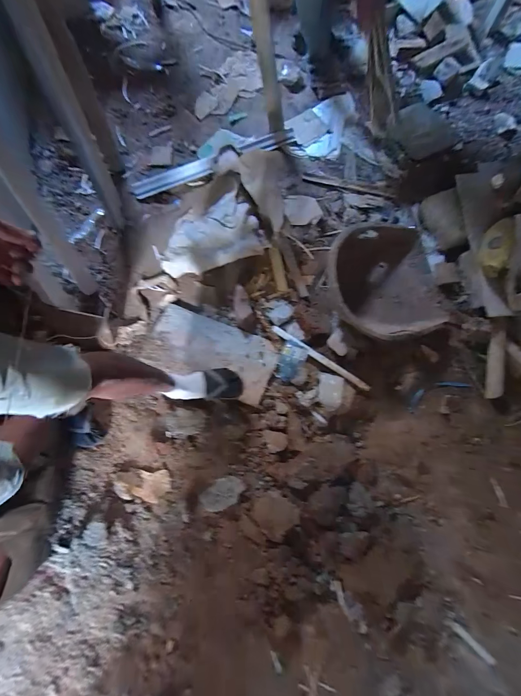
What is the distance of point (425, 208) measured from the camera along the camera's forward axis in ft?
3.364

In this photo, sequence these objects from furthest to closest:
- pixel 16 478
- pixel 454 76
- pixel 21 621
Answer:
pixel 454 76 > pixel 21 621 > pixel 16 478

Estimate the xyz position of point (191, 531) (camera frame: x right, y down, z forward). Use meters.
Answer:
(-0.221, 0.589, 0.889)

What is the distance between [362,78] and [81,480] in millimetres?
1904

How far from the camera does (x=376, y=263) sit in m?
1.015

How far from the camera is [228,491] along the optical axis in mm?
883

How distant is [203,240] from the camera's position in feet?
3.404

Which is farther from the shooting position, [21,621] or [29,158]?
[29,158]

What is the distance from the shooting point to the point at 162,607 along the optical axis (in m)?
0.839

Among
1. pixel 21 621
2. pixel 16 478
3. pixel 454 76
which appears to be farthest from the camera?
pixel 454 76

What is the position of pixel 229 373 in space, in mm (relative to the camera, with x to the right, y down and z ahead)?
(-102, 84, 923)

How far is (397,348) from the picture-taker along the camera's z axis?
100.8 cm

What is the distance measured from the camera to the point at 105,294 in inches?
42.66

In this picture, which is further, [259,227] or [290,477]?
[259,227]

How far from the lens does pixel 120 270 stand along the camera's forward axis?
1.084 metres

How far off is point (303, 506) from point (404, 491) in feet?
1.098

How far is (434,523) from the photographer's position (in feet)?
2.930

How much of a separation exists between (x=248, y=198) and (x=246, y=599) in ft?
4.432

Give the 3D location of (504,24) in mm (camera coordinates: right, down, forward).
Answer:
(1034, -1368, 1175)

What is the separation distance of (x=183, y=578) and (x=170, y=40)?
2.158 m

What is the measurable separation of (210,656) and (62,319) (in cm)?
118.7

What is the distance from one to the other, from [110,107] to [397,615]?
2.093 m

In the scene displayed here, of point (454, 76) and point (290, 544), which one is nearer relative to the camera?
point (290, 544)
